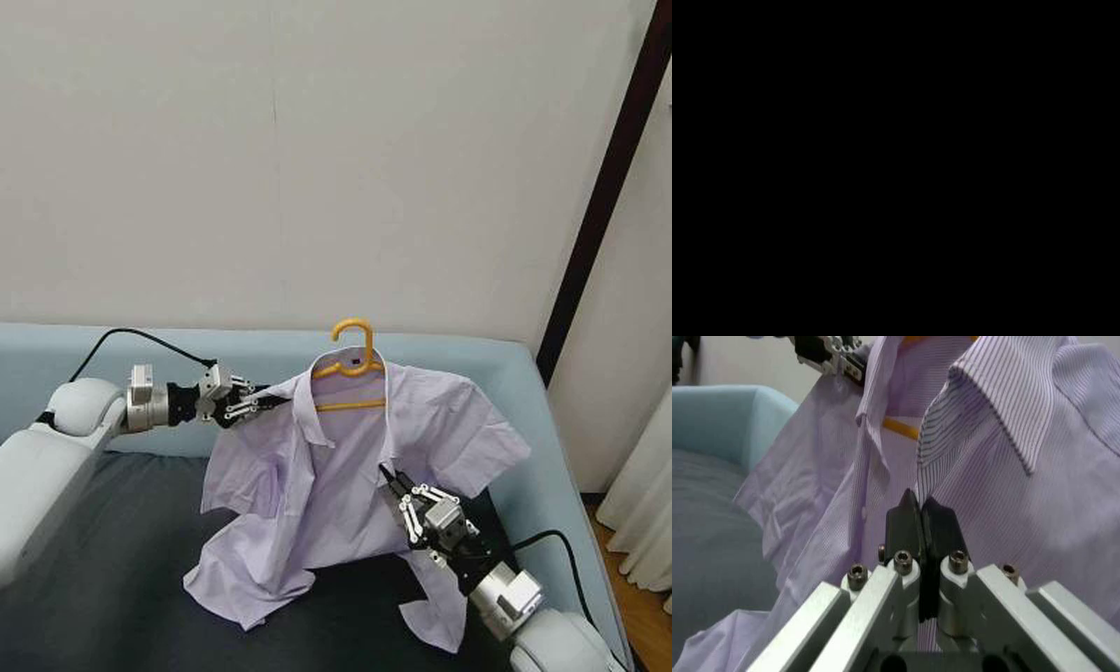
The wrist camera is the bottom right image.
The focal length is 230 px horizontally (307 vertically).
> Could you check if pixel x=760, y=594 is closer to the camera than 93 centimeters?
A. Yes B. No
A.
